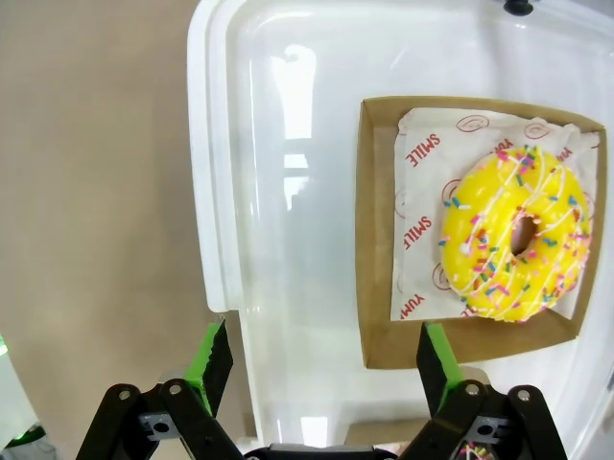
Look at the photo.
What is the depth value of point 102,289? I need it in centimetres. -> Approximately 20.3 centimeters
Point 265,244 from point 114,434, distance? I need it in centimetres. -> Approximately 12.6 centimeters
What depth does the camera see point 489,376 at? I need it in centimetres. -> Approximately 20.0 centimeters
